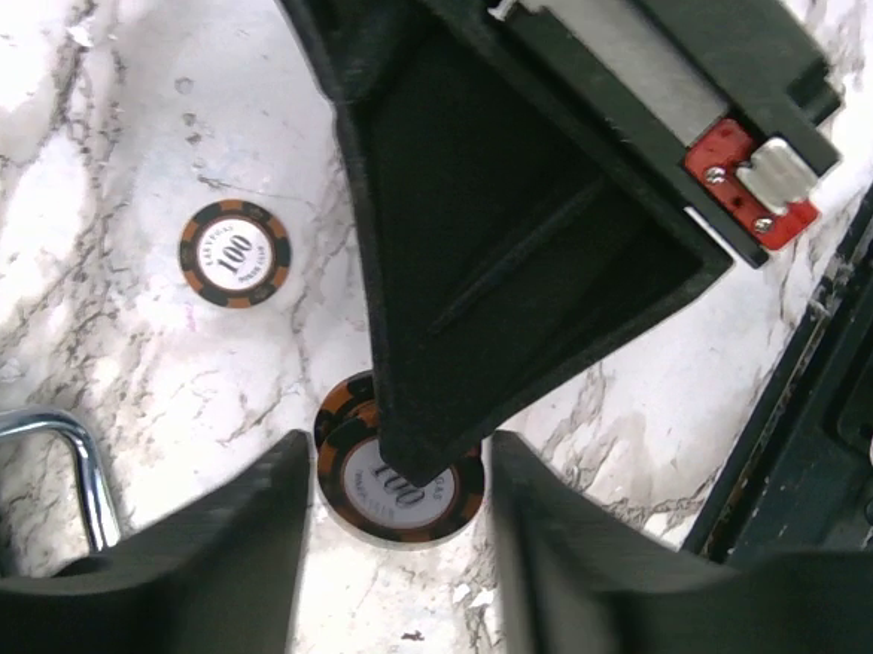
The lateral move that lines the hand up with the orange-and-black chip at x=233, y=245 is 3 inches left.
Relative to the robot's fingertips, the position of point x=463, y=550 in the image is lower.
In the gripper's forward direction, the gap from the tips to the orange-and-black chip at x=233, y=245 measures 4 inches.
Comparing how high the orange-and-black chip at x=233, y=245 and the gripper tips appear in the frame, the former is higher.
